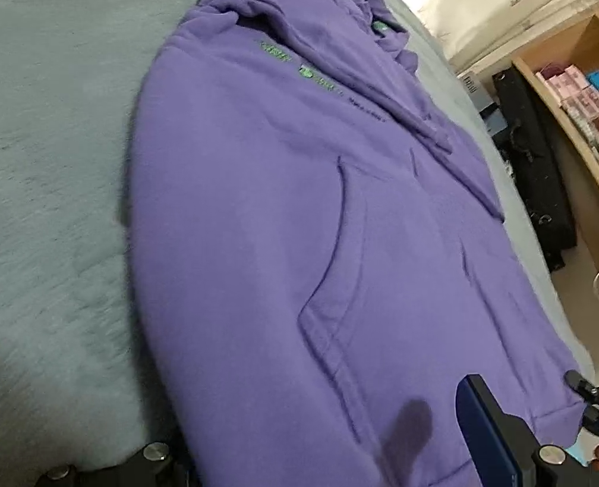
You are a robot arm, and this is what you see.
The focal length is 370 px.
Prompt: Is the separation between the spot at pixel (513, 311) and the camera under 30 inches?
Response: Yes

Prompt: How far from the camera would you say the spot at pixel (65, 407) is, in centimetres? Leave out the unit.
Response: 7.4

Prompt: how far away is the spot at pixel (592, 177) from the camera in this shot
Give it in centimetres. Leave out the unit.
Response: 90.4

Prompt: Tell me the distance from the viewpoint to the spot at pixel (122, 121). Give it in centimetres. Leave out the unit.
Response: 13.5

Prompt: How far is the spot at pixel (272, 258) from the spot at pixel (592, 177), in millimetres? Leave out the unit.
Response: 1249

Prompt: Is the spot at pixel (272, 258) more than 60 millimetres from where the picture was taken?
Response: Yes

